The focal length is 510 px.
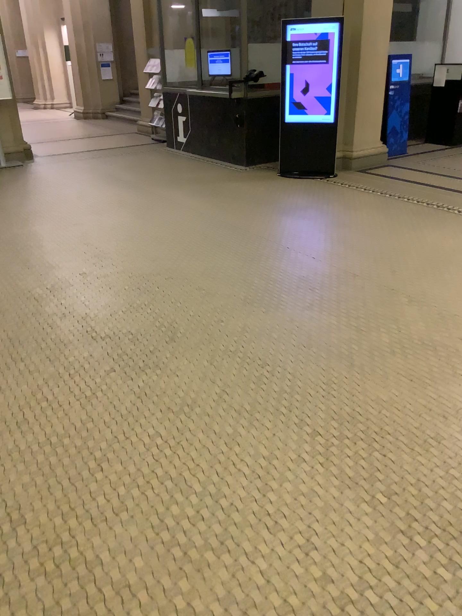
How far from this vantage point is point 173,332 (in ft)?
9.88

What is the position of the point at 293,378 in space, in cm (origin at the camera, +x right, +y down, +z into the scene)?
(32, 38, 256)

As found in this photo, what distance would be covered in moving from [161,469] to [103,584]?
50 centimetres

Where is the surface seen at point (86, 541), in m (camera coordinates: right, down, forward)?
(-0.48, 0.80, 1.70)

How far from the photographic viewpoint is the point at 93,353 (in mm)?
2807

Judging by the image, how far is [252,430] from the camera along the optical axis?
7.20 feet

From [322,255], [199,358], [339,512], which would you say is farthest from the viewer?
[322,255]

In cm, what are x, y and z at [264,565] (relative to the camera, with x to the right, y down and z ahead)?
(11, 83, 160)

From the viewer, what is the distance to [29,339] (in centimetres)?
296

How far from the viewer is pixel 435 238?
4.43 m

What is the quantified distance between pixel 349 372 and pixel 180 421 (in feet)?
2.94

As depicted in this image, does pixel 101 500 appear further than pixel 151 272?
No

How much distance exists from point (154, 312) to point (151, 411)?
1.01 m

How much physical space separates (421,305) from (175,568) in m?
2.30

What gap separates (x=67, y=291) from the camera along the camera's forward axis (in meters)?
3.58

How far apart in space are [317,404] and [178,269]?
1870 mm

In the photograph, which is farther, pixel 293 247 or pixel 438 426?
pixel 293 247

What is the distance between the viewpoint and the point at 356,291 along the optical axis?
11.4 ft

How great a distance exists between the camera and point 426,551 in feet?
5.37

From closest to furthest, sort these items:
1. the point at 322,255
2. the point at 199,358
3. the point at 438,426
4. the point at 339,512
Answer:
the point at 339,512 < the point at 438,426 < the point at 199,358 < the point at 322,255

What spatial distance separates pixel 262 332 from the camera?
118 inches

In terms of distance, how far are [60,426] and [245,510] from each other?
3.09 feet

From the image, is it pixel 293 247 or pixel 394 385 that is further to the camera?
pixel 293 247
